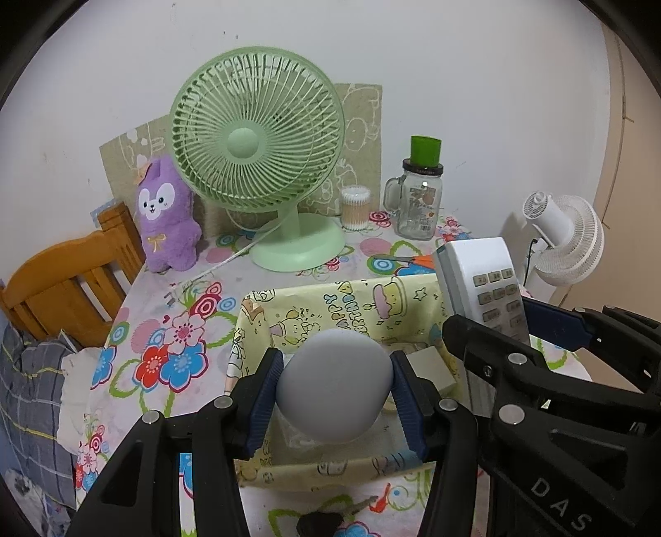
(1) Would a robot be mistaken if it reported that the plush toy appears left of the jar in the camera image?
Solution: no
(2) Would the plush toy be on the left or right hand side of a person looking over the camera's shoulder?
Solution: left
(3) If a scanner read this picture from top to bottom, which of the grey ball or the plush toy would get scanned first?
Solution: the plush toy
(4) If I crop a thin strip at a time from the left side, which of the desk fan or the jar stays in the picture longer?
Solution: the jar
